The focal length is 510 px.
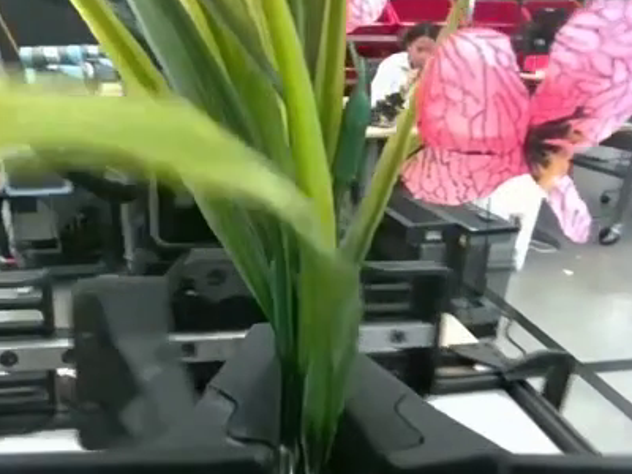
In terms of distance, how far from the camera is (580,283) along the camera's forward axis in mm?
2934

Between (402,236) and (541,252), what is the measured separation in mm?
1471

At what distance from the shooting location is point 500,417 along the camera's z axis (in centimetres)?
60.4

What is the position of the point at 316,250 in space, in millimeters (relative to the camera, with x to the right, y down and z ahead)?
(0, 2, 76)

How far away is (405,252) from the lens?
223.5 cm

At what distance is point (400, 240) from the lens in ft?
7.35

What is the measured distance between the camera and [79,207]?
2.62m

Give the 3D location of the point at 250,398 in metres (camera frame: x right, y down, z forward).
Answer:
(-0.009, 0.022, 0.069)

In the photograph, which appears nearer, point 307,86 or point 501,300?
point 307,86

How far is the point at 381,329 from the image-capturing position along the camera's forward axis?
0.20 metres

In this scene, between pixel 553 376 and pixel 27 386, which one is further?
pixel 553 376

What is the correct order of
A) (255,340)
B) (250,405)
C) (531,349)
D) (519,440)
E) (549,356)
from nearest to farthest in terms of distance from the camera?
(250,405), (255,340), (519,440), (549,356), (531,349)

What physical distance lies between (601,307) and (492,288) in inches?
25.64

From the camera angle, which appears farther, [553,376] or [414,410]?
[553,376]

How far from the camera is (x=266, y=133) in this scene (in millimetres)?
78

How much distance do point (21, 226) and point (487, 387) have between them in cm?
245.0

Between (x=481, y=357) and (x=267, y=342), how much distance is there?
2.116 ft

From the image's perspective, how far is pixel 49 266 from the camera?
2444 mm

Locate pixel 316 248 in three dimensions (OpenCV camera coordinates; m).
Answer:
(0.000, 0.002, 0.076)

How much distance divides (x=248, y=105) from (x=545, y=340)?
8.340ft

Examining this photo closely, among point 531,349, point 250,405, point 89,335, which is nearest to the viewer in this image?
point 250,405

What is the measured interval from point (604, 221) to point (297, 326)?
408.1 cm

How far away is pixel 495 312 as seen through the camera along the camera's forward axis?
2.43 m
